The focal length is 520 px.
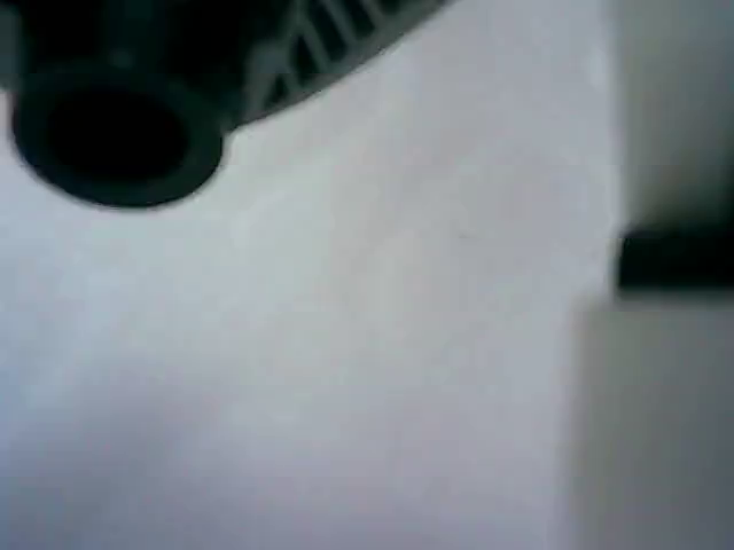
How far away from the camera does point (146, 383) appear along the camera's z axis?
219 mm

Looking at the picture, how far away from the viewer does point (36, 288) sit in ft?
0.655

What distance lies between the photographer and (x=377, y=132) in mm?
167

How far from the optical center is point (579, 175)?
0.170 meters

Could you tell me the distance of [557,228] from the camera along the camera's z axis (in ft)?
0.587

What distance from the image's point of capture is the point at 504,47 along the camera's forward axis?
0.504 feet

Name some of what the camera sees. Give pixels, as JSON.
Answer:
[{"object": "black sleeve", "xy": [116, 131]}]

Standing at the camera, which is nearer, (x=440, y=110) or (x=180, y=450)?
(x=440, y=110)

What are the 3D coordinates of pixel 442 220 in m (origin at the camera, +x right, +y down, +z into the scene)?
(0.029, -0.016, 0.181)

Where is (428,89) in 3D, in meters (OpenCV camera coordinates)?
(0.021, -0.054, 0.160)

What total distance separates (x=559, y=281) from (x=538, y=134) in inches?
2.14

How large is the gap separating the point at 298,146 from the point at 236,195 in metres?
0.028

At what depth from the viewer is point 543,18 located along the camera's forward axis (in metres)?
0.150

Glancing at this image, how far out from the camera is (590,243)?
0.180m

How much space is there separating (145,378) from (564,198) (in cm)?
17.8

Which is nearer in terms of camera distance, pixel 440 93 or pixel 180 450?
pixel 440 93

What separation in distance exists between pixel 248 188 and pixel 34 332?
11.1cm
